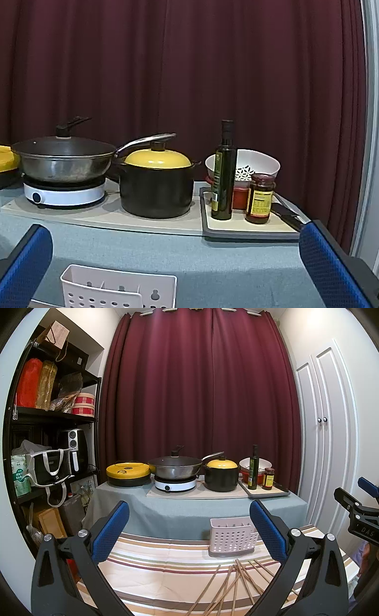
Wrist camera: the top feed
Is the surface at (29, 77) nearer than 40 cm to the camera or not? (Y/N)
N
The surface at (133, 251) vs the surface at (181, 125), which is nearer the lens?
The surface at (133, 251)
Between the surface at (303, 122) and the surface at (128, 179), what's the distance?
70.5 cm
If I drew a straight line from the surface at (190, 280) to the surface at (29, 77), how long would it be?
99.3 cm
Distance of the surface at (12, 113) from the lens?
115.9 cm
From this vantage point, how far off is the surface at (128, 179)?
83.0 cm
